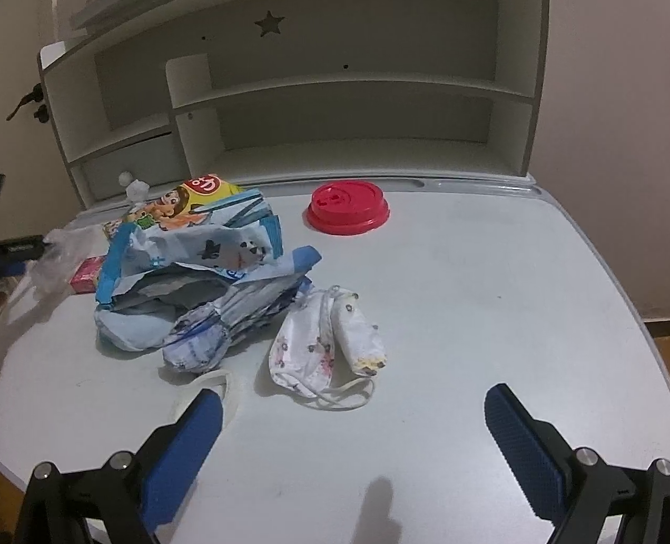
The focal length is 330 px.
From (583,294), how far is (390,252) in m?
0.183

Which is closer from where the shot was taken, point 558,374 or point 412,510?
point 412,510

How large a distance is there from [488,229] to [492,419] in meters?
0.250

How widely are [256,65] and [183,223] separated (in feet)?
1.178

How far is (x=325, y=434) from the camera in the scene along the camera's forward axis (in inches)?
6.51

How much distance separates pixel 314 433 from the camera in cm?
16.6

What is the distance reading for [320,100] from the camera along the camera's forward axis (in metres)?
0.493

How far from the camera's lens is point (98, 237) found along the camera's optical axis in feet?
1.247

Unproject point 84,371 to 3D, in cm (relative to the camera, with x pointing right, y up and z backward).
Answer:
(-21.8, -7.8, -20.6)

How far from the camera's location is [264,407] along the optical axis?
0.181 metres

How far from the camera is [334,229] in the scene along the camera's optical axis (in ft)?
1.010

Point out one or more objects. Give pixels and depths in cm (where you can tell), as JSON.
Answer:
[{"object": "red lid", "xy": [348, 210], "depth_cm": 30.6}, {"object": "white tape ring", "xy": [216, 384]}]

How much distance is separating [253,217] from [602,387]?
0.305m

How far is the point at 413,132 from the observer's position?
0.518m

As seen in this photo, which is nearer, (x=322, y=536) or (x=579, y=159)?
(x=322, y=536)

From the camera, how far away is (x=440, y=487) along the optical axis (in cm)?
13.4

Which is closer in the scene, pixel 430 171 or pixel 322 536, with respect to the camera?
pixel 322 536

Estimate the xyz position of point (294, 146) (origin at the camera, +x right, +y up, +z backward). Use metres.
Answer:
(-0.071, 0.217, -0.525)
